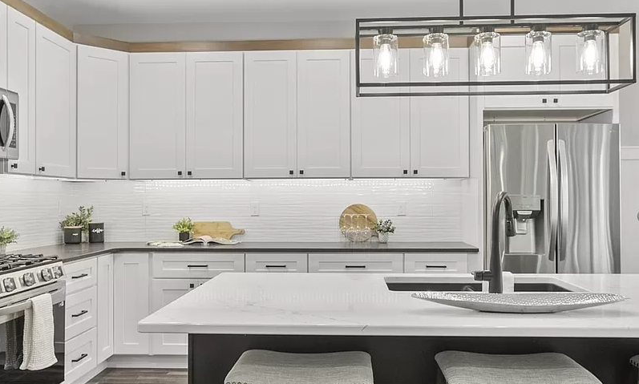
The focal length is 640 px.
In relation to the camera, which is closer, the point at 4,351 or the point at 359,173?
the point at 4,351

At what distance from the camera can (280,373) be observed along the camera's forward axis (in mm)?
2057

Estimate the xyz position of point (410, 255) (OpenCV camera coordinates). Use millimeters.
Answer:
(660, 456, 4648)

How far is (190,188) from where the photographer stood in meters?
5.39

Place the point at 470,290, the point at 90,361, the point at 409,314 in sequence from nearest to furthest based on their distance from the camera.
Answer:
the point at 409,314 < the point at 470,290 < the point at 90,361

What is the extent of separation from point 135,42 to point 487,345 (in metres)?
4.15

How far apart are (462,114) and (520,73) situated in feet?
1.72

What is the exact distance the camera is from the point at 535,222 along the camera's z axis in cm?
465

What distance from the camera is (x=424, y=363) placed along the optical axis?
7.67 ft

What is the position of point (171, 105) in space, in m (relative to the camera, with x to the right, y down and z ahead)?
(-1.17, -0.69, 5.09)

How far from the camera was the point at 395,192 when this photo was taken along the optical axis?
5.31m

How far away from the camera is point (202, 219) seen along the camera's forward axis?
5398 millimetres

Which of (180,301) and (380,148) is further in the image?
(380,148)

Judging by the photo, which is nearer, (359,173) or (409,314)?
(409,314)

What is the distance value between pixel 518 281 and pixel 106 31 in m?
4.13

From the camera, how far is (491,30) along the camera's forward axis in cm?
234

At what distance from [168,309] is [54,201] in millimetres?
3287

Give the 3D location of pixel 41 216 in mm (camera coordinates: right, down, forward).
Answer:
(-2099, 181, 4878)

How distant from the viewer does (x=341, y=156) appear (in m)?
5.02

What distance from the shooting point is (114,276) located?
15.7ft

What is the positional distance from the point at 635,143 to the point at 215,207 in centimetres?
349

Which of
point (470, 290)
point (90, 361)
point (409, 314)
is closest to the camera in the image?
point (409, 314)

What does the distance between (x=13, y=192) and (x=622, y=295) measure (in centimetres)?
389
